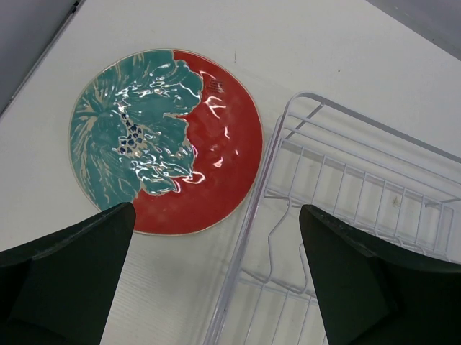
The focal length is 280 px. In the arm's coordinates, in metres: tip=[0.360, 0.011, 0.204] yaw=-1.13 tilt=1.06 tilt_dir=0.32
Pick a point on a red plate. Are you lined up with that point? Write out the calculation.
Red plate: at (167, 141)
Spot straight below the gripper: (191, 216)
Error right in the picture ≈ -0.029 m
Error up in the picture ≈ 0.086 m
Picture right, in the arm's axes = (cos(yaw), sin(yaw)) = (cos(-1.13), sin(-1.13)) = (0.427, -0.904)
Picture up, in the arm's axes = (-sin(yaw), cos(yaw)) = (0.904, 0.427)
Move = error right · picture right + error up · picture up = -0.029 · (0.427, -0.904) + 0.086 · (0.904, 0.427) = (0.065, 0.063) m
New position = tip + move = (0.360, 0.011) + (0.065, 0.063) = (0.425, 0.074) m
Length of the move = √(0.065² + 0.063²) = 0.091 m
Lined up (within 0.02 m)? 0.091 ≥ 0.02, so no
